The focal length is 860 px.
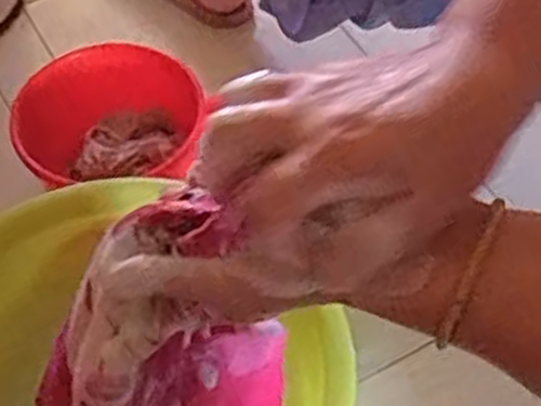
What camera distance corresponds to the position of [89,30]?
1021 millimetres

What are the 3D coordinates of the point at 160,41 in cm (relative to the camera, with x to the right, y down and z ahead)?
(-13.0, -19.0, 104.2)

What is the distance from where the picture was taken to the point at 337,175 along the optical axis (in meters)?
0.329

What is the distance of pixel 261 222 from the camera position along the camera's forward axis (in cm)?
32.8

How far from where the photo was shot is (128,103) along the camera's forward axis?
864mm

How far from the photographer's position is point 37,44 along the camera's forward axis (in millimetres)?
989

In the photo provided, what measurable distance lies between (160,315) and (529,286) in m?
0.170

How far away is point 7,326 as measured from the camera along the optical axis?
72.3cm

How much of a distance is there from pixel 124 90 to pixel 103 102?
0.080ft

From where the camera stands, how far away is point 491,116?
1.131 ft

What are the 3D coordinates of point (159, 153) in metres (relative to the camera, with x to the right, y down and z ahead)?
(-0.105, -0.046, 0.824)

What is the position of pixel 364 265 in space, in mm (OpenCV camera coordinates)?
(37, 26, 344)

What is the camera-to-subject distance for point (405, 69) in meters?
0.350

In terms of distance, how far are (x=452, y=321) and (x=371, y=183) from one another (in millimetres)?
65

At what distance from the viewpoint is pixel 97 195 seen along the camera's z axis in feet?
2.398
